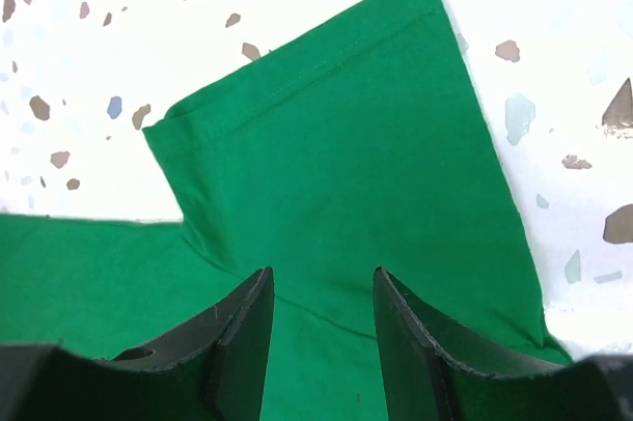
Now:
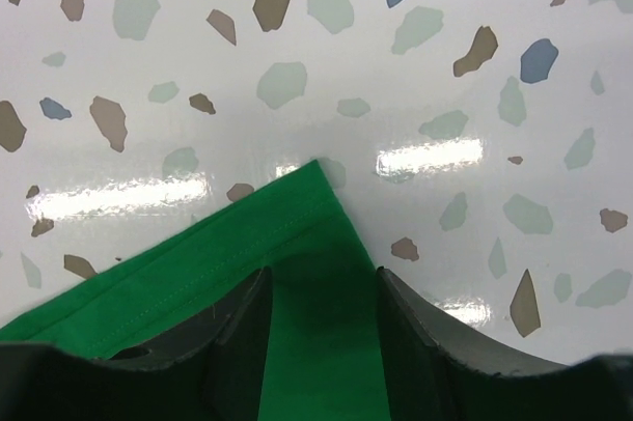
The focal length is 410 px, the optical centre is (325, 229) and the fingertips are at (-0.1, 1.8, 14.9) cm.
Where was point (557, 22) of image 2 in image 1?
out of view
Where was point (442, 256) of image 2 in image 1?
[543, 59]
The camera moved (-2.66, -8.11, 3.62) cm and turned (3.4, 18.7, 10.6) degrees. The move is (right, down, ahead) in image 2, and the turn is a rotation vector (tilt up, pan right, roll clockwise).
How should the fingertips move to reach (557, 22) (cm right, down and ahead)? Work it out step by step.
In image 1: out of view, so can't triangulate
Depth: about 14.1 cm
Right of the camera = (x - centre x) * depth / focal length = (557 - 325) * 14.1 / 410 = 8.0 cm
Down from the camera = (y - centre y) * depth / focal length = (22 - 229) * 14.1 / 410 = -7.1 cm
Offset = (right, down, depth) - fingertips = (8.0, -7.1, 14.1) - (-0.1, 1.8, 14.9) = (8.1, -8.9, -0.8) cm
Between the fingers? no
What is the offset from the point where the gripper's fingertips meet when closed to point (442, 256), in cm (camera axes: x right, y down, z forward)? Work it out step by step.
In image 1: (543, 59)
Lens distortion: small
With the camera's turn undone = (543, 59) rotated by (-3.4, -18.7, -10.6) degrees = (362, 80)
Parallax in y = 80 - 256 = -176 px
Pixels from centre = 80 - 229 = -149 px
Depth = (focal length * move down - pixels from centre * move ahead) / parallax = (410 * (-8.11) - (-149) * 3.62) / (-176) = (-3325.1 - (-539.38)) / (-176) = -2785.72 / (-176) = 15.8 cm
Right of the camera = (x - centre x) * depth / focal length = (442 - 325) * 15.8 / 410 = 4.5 cm
Down from the camera = (y - centre y) * depth / focal length = (256 - 229) * 15.8 / 410 = 1.0 cm
Offset = (right, down, depth) - fingertips = (4.5, 1.0, 15.8) - (-0.1, 1.8, 14.9) = (4.6, -0.8, 0.9) cm
Between the fingers? maybe
